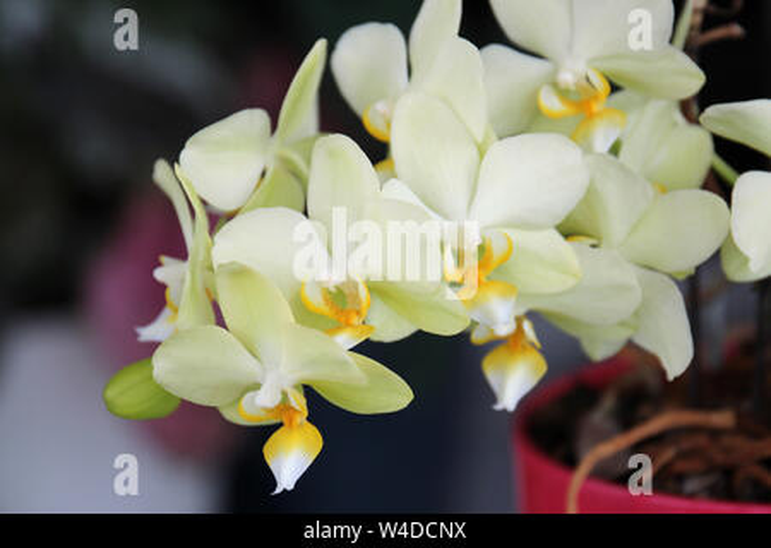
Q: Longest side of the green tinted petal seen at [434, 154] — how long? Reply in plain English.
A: About 1.6 in.
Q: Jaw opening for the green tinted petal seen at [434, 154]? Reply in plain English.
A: Probably around 1.0 in.
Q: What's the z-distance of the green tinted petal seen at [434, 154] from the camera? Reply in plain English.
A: I'd say 16.1 in.
